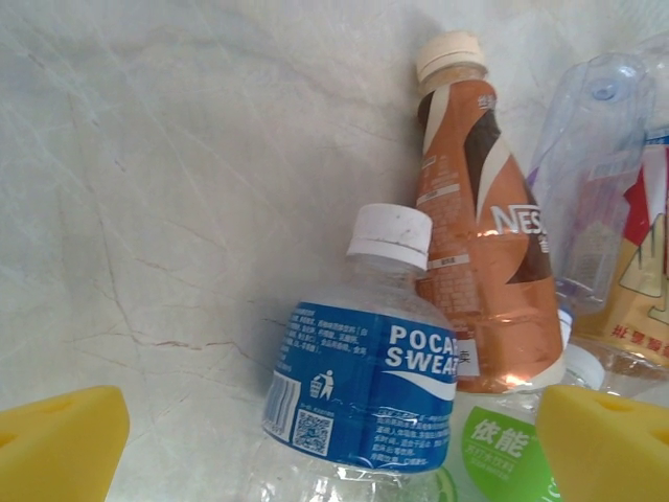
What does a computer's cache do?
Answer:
Keeps frequently used data quickly accessible
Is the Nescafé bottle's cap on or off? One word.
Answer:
On
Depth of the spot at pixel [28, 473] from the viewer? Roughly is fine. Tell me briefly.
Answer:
Approximately 64 mm.
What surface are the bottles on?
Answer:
A pale, veined marble-like surface
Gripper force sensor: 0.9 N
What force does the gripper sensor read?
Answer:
The gripper force sensor reads 0.9 N.
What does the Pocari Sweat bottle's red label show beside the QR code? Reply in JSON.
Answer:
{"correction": "The label is blue, not red", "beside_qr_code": "a barcode"}
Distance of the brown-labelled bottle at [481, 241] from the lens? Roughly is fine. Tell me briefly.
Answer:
Maybe 165 mm.
